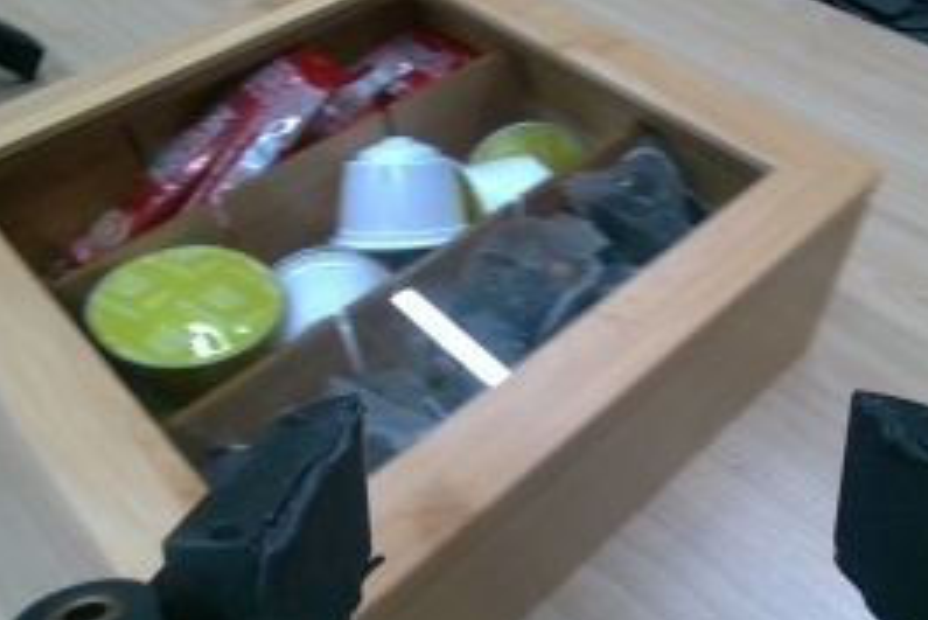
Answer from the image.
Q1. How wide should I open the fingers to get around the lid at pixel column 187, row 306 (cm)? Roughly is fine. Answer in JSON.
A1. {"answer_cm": 5}

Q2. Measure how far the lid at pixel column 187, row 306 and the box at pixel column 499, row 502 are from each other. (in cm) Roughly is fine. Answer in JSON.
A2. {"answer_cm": 12}

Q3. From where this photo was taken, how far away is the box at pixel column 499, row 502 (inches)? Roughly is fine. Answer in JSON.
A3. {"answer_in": 7}

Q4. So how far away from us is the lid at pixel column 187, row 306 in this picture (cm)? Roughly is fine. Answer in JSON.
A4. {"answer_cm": 22}

